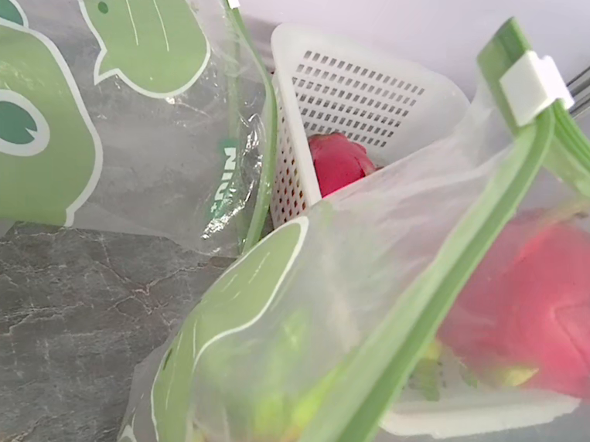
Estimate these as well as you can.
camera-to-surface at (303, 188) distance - 0.410 m
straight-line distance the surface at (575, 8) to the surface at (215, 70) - 0.505 m
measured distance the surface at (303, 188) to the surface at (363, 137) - 0.239 m
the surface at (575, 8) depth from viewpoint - 0.705 m
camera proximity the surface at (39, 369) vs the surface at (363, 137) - the surface at (39, 369)
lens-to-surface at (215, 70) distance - 0.421 m
